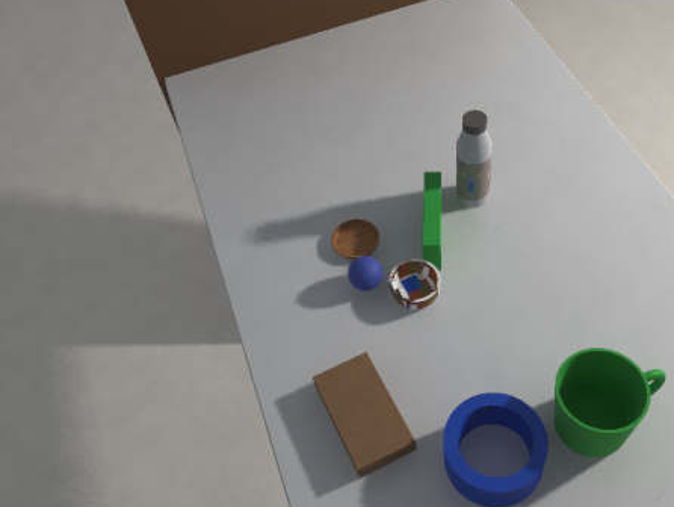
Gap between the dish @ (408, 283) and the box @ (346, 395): 8 cm
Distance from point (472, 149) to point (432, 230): 11 cm
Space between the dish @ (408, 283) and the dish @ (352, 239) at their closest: 5 cm
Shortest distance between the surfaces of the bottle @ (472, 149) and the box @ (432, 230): 2 cm
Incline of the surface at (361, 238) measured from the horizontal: 0°
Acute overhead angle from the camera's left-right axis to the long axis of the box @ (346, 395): 66°
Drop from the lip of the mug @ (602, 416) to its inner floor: 8 cm
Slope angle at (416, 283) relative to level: 0°
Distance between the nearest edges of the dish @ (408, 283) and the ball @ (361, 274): 1 cm
